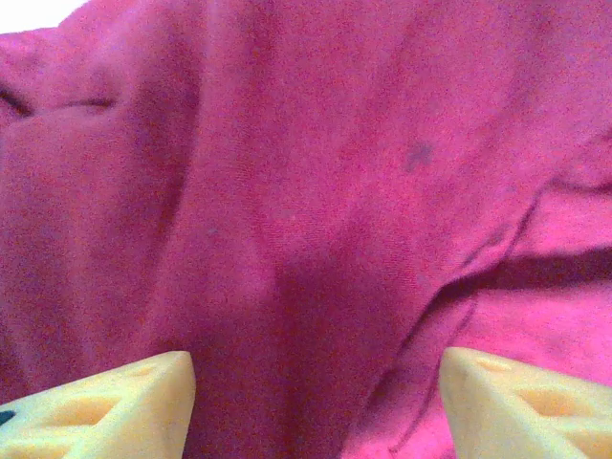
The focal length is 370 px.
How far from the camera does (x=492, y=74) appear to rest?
0.121 meters

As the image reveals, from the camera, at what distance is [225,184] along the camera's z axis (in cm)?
12.5

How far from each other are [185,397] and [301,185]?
0.237ft

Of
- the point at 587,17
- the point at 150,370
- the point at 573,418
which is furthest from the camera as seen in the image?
the point at 587,17

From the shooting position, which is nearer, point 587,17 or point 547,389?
point 547,389

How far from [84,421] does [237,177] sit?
0.079 meters

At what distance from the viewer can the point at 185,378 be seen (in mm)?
90

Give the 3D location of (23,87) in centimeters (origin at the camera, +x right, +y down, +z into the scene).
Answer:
(-12.2, -6.1, 15.7)

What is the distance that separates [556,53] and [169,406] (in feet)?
0.490

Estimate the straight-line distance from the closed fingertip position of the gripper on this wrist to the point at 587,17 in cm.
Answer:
13.3

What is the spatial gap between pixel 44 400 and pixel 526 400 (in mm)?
91

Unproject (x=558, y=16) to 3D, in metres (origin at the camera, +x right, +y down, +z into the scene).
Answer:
(0.079, -0.068, 0.117)

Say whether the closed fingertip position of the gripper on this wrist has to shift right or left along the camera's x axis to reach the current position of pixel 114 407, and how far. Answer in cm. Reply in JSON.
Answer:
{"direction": "left", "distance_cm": 3.7}

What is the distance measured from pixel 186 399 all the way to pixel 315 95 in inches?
3.90

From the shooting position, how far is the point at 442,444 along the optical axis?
0.437 ft

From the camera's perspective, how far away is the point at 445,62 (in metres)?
0.123

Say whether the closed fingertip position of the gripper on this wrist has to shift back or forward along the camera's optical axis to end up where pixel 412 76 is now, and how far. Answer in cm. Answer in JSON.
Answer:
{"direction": "forward", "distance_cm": 3.1}

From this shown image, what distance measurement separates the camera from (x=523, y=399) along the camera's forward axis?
7.0 cm

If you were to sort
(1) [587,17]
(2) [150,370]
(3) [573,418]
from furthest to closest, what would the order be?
(1) [587,17] → (2) [150,370] → (3) [573,418]

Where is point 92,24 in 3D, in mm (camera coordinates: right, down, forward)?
(-88, -83, 149)

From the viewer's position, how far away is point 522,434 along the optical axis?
58 millimetres

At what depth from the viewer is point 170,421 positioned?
0.262 ft

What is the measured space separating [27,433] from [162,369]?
2.5 cm

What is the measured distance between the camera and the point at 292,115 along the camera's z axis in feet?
0.416

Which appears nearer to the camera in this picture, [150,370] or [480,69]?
[150,370]

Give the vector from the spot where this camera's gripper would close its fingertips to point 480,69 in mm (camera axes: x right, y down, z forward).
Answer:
(55, -87, 28)

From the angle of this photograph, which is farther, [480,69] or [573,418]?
[480,69]
